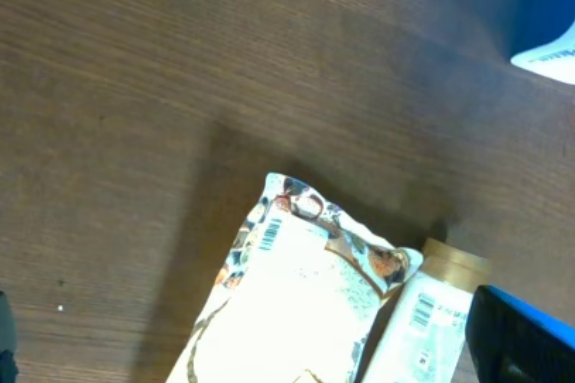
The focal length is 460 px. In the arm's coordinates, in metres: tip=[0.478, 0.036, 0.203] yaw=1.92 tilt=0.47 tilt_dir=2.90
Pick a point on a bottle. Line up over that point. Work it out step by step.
Bottle: pixel (410, 369)
Spot straight below the gripper: (153, 180)
Gap right in the picture ≈ 0.176 m
Gap up in the picture ≈ -0.136 m
Picture right, in the arm's axes = (cos(yaw), sin(yaw)) = (cos(1.92), sin(1.92)) = (-0.342, 0.940)
Picture up, in the arm's axes = (-sin(yaw), cos(yaw)) = (-0.940, -0.342)
Move = gap right × picture right + gap up × picture up = 0.176 × (-0.342, 0.940) + (-0.136) × (-0.940, -0.342) = (0.068, 0.212) m
Goal = tip + move = (0.478, 0.036) + (0.068, 0.212) = (0.546, 0.248) m
Distance to move = √(0.068² + 0.212²) = 0.223 m
Lined up to begin with (within 0.02 m)? 0.223 ≥ 0.02, so no
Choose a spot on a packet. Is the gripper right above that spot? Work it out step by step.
Packet: pixel (310, 276)
Spot straight below the gripper: (153, 180)
Gap right in the picture ≈ 0.100 m
Gap up in the picture ≈ -0.064 m
Picture right, in the arm's axes = (cos(yaw), sin(yaw)) = (cos(1.92), sin(1.92)) = (-0.342, 0.940)
Picture up, in the arm's axes = (-sin(yaw), cos(yaw)) = (-0.940, -0.342)
Move = gap right × picture right + gap up × picture up = 0.100 × (-0.342, 0.940) + (-0.064) × (-0.940, -0.342) = (0.026, 0.116) m
Goal = tip + move = (0.478, 0.036) + (0.026, 0.116) = (0.504, 0.152) m
Distance to move = √(0.026² + 0.116²) = 0.119 m
Lined up (within 0.02 m)? 0.119 ≥ 0.02, so no
